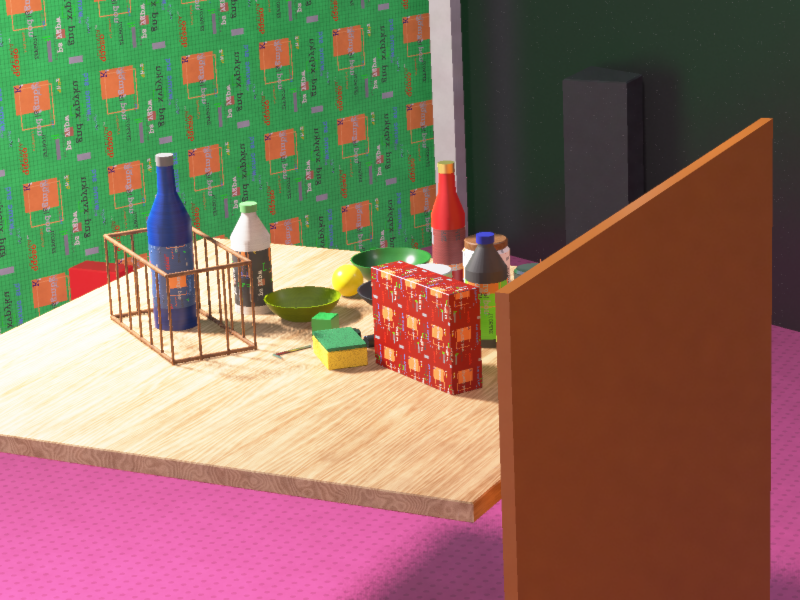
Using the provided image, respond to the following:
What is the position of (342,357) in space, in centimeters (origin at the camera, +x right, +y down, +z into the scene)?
(-9.2, 9.2, 357.7)

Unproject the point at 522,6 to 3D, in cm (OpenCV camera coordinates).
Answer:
(37.9, -90.8, 689.2)

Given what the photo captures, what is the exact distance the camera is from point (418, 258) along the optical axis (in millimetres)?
4090

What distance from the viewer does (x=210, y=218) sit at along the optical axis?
22.151 ft

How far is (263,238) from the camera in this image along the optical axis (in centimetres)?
386.4

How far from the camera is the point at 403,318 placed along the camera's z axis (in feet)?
11.502

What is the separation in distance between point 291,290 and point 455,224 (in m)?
0.313

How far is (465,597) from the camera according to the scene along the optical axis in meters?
4.646

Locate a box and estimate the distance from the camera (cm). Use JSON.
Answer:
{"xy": [427, 327], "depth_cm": 345.4}

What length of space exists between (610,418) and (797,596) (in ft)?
4.872

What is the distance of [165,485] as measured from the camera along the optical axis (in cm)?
534.2

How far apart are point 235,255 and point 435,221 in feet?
1.384

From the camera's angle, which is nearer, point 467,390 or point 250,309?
point 467,390

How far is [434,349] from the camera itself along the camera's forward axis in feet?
11.318

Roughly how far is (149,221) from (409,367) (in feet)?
1.865

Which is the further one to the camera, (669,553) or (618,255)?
(669,553)

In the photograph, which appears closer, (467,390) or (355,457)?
(355,457)

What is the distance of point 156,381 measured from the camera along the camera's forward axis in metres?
3.562
